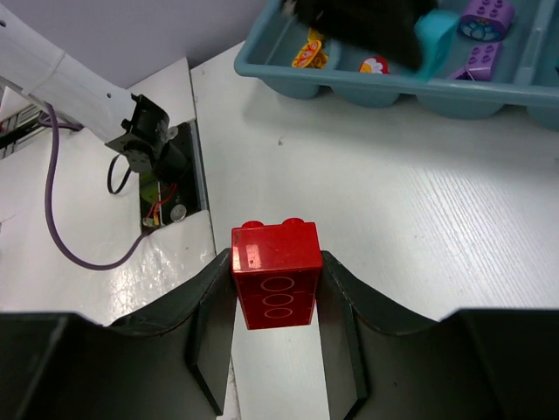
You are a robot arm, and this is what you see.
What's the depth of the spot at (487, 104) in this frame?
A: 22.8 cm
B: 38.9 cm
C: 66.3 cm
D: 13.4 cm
B
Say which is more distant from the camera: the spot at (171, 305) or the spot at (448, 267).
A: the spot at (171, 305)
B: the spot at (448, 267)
B
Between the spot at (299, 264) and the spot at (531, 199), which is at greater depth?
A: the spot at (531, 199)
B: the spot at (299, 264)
A
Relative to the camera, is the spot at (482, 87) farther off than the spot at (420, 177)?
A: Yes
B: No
B
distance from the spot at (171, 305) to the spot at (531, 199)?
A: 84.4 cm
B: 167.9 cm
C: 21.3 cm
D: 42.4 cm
D
